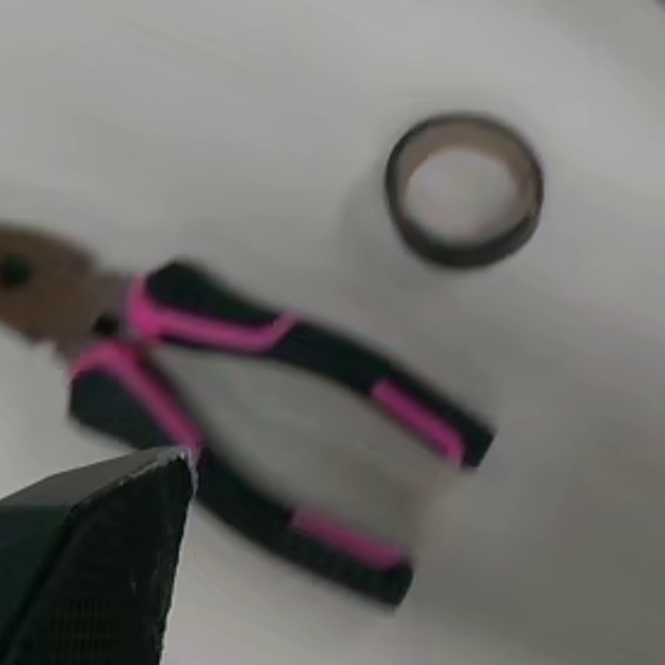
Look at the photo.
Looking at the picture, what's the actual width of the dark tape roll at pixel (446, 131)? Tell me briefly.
The dark tape roll at pixel (446, 131) measures 4.1 cm across.
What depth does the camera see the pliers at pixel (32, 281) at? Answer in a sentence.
The pliers at pixel (32, 281) lie at roughly 23.9 cm from the camera.
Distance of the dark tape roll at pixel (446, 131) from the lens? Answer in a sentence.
Seen from the camera, the dark tape roll at pixel (446, 131) lies at a depth of 25.8 cm.
